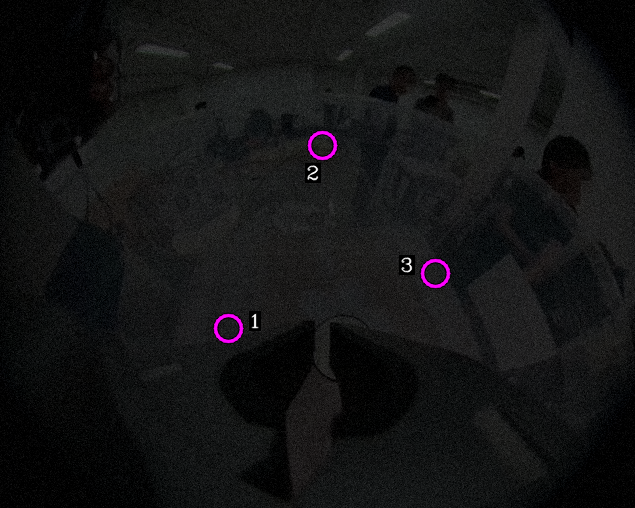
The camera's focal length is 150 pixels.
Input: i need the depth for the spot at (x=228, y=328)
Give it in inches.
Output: 9.5 in.
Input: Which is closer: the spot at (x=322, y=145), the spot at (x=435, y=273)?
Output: The spot at (x=322, y=145).
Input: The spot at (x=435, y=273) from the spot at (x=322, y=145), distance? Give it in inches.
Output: 15.3 in.
